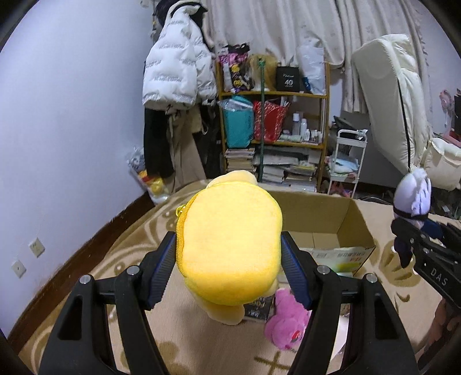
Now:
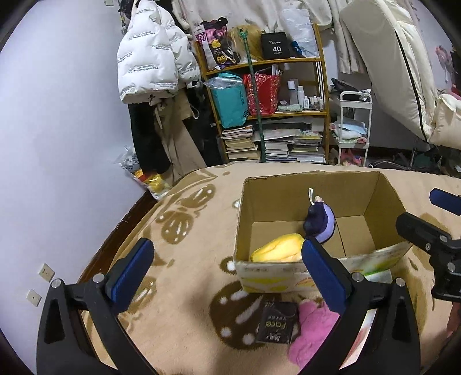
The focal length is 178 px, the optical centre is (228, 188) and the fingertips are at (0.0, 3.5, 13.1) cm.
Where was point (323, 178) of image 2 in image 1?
[305, 198]
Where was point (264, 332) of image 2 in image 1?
[247, 309]
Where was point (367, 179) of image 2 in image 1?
[341, 204]
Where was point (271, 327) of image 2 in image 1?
[253, 305]
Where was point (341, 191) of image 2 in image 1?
[319, 211]
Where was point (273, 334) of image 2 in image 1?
[253, 311]
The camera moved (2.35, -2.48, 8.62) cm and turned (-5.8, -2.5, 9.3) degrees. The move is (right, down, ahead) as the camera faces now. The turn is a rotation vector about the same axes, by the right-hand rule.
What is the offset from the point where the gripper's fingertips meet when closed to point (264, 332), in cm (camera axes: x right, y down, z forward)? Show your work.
Match in image 1: (247, 309)
Lens distortion: too large to triangulate
Depth ≈ 17.3 cm
Right of the camera ≈ 4.8 cm
Down from the camera ≈ 18.9 cm
From the fingertips = (right, down, depth) − fingertips = (4.8, 18.9, 17.3) − (0.0, 3.5, 13.1) = (4.8, 15.4, 4.2) cm
Would the fingertips close on that exact spot? no
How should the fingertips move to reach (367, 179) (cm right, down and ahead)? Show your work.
Match in image 1: (341, 204)
Lens distortion: too large to triangulate
Depth ≈ 23.3 cm
Right of the camera ≈ 23.7 cm
Down from the camera ≈ -1.5 cm
From the fingertips = (right, down, depth) − fingertips = (23.7, -1.5, 23.3) − (0.0, 3.5, 13.1) = (23.7, -5.0, 10.2) cm
Would the fingertips close on that exact spot? no
